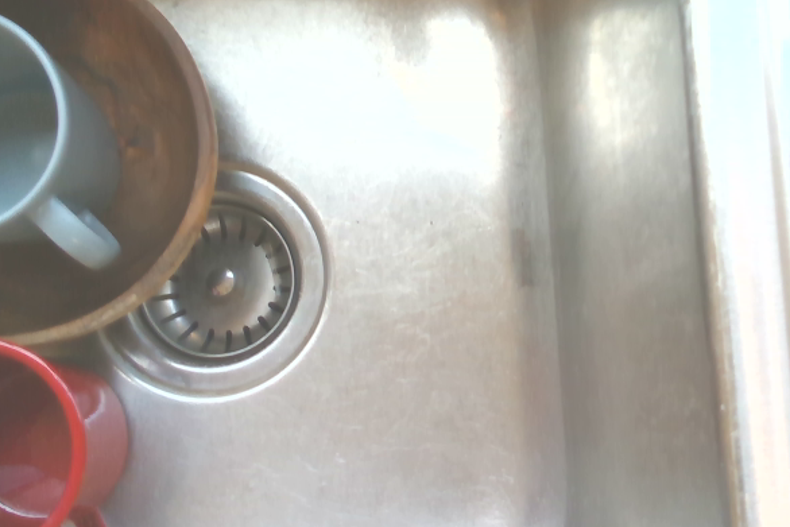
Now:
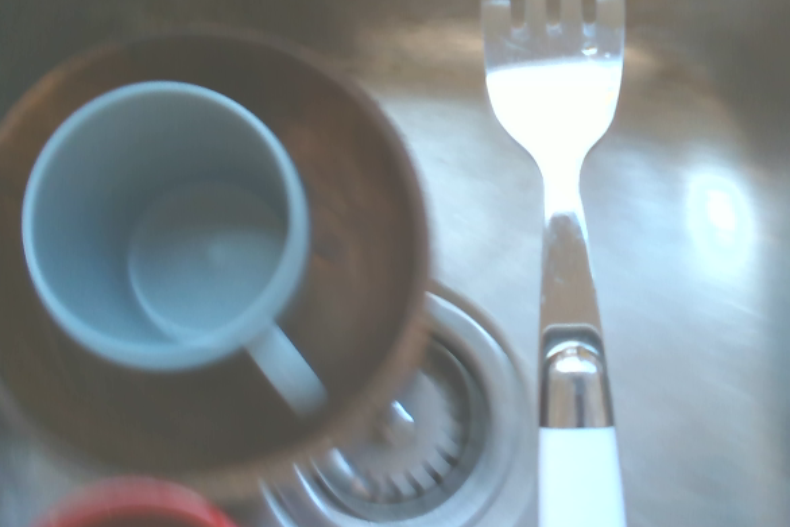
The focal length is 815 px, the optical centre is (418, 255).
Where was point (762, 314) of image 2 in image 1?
[511, 154]
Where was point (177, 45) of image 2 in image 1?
out of view
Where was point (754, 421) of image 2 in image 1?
[506, 242]
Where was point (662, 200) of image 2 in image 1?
[426, 65]
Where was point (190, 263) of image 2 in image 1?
[15, 156]
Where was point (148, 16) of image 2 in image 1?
out of view
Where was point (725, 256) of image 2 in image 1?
[480, 109]
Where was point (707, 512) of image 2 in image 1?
[470, 319]
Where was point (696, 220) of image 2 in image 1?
[455, 80]
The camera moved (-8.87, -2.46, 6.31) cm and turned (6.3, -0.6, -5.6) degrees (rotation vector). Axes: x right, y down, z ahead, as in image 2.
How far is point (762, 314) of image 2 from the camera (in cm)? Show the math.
Same point in image 1: (511, 154)
Lens distortion: small
With the camera's turn undone = (511, 154) rotated by (-6.3, 0.6, 5.6) degrees = (524, 254)
Parallax in x = 524 - 762 = -238 px
Pixels from centre = 524 - 418 = 106 px
Depth = (focal length * move right - pixels from centre * move ahead) / parallax = (815 * (-8.87) - 106 * 6.31) / (-238) = (-7229.05 - 668.86) / (-238) = -7897.91 / (-238) = 33.2 cm
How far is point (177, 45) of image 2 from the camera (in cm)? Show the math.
Same point in image 1: out of view, so can't triangulate
Estimated depth ~ 30.6 cm
